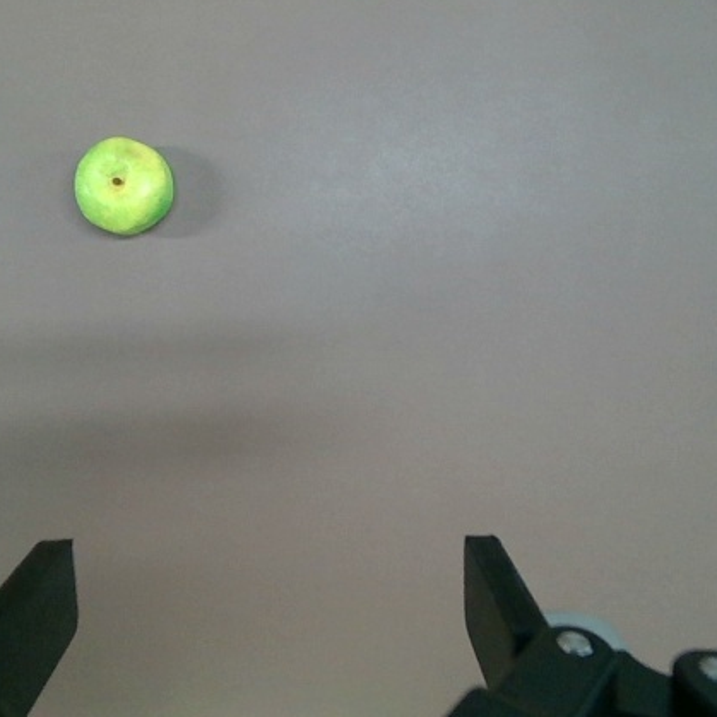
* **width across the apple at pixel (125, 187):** 3.1 inches.
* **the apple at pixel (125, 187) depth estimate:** 21.3 inches.
